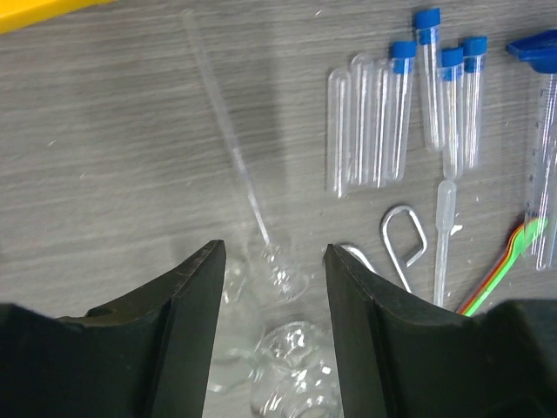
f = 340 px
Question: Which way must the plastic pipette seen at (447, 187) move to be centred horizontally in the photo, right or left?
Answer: left

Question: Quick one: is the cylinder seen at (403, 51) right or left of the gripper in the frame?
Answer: right

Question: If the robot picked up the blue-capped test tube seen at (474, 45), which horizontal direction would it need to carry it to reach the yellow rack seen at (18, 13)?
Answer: left

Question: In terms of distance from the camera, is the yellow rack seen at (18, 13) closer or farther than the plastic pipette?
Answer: closer

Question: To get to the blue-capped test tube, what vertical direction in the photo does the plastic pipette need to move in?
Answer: up

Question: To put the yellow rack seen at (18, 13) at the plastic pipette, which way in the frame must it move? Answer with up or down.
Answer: down

